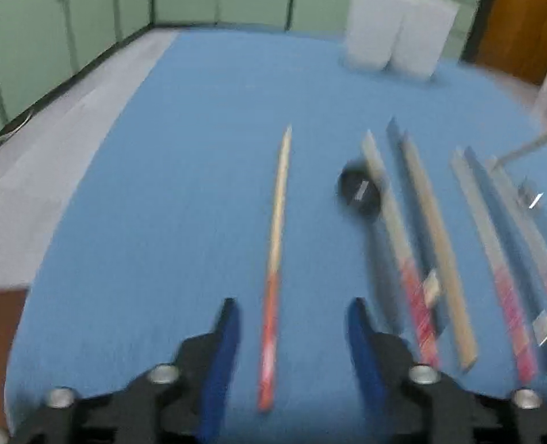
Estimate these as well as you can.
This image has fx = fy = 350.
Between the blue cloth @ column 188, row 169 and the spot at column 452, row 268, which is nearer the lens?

the spot at column 452, row 268

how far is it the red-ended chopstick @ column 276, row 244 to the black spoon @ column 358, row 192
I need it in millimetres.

approximately 74 millimetres

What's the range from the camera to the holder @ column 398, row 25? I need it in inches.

approximately 16.4 inches

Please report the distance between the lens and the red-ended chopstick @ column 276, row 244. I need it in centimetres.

approximately 22.4 centimetres

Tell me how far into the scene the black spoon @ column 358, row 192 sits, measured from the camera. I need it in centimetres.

approximately 25.1 centimetres

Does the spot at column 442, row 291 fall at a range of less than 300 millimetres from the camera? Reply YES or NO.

YES

